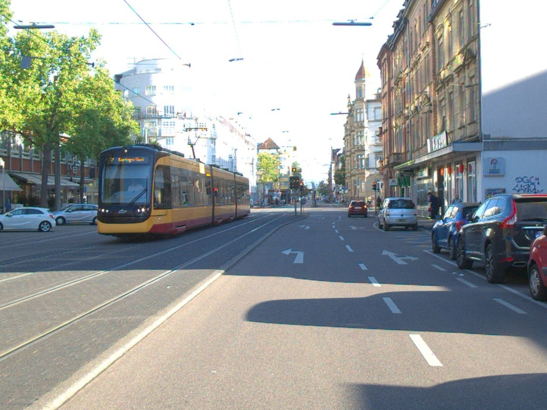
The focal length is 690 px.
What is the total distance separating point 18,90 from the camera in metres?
46.9

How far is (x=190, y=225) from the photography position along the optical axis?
101 ft

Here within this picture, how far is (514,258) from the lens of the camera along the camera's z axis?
1220cm

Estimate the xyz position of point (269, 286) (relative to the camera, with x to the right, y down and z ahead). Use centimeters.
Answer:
(-6, 149, 1327)

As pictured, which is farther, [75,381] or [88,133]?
[88,133]

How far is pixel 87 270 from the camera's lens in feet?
56.0

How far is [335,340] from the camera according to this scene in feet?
26.7

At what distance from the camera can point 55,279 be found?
15245 millimetres

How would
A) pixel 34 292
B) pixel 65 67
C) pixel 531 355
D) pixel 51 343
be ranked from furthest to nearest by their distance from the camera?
pixel 65 67 → pixel 34 292 → pixel 51 343 → pixel 531 355

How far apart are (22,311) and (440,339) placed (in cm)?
645

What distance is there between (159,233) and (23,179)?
38501 mm

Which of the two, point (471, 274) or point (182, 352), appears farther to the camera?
point (471, 274)

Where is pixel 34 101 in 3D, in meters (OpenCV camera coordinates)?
(-17.75, -7.38, 52.62)

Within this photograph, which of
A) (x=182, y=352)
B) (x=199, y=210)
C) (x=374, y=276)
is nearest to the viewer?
(x=182, y=352)

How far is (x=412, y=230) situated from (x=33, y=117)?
107 ft

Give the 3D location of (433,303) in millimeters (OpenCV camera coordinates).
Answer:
(2536, 1498, 10799)

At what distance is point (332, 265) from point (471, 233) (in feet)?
12.4

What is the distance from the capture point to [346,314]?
998 cm

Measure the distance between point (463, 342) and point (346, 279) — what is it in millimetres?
6475

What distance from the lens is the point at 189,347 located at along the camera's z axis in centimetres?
789

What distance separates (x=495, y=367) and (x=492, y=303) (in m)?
4.28

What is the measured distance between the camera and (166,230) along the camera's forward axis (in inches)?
1046

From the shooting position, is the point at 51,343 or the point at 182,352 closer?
the point at 182,352
